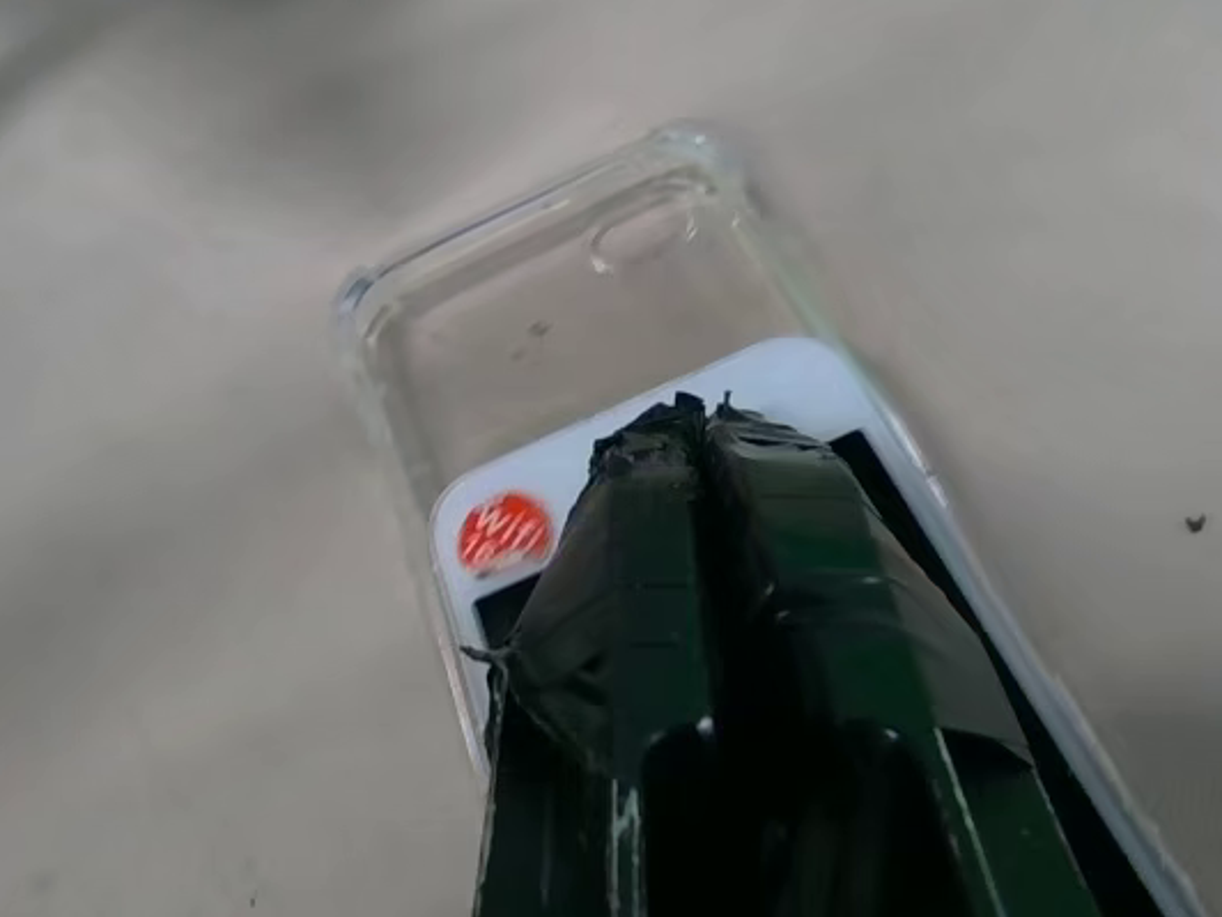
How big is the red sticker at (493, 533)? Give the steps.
Real span ≈ 1.1 cm
Edge pixels: (458, 544), (550, 518)
Apparent span = √((550 − 458)² + (544 − 518)²) = 96 px
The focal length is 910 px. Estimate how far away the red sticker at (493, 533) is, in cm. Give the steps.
Depth = focal length × real span / apparent span = 910 × 1.1 / 96 = 10.4 cm
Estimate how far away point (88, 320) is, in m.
0.13
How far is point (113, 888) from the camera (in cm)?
9.9
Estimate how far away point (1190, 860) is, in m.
0.09
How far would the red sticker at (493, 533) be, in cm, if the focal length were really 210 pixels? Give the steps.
Depth = focal length × real span / apparent span = 210 × 1.1 / 96 = 2.4 cm
